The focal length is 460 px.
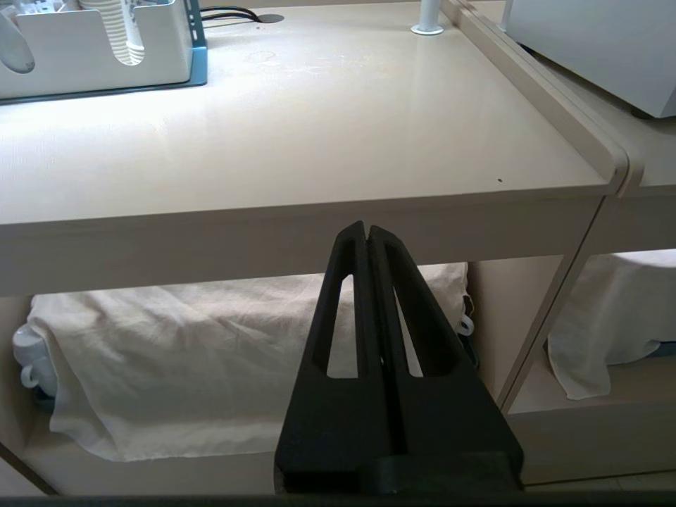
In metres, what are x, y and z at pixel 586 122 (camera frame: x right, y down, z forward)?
(0.267, -0.142, 0.502)

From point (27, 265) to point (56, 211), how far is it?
0.232 feet

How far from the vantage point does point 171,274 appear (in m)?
0.481

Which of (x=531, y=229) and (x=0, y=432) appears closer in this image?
(x=531, y=229)

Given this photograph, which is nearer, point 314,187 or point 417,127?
point 314,187

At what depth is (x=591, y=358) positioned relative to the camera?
0.832m

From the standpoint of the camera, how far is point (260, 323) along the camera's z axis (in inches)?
29.32

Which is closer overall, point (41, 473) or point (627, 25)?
point (627, 25)

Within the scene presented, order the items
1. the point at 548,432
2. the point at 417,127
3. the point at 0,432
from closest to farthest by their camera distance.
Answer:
the point at 417,127
the point at 0,432
the point at 548,432

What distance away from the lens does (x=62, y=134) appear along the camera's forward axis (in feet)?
1.766

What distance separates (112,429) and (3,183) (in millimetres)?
477

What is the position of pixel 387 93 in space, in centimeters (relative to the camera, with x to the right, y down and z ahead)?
(6.5, -21.4, 61.7)

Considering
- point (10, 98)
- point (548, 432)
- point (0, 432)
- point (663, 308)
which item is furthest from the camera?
point (548, 432)

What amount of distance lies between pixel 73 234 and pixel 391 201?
0.304m

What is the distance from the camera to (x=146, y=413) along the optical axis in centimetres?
77.4

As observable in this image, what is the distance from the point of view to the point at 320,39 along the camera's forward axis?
2.575 feet

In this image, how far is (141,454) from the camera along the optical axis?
2.492ft

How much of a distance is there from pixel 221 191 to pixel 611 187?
388 mm

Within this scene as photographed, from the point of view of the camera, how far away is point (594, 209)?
496mm

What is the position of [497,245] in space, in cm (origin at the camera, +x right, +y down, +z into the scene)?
(17.4, -0.9, 50.7)

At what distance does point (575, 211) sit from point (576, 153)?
66mm

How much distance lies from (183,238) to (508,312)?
499mm

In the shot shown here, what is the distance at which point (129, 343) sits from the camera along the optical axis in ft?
2.424
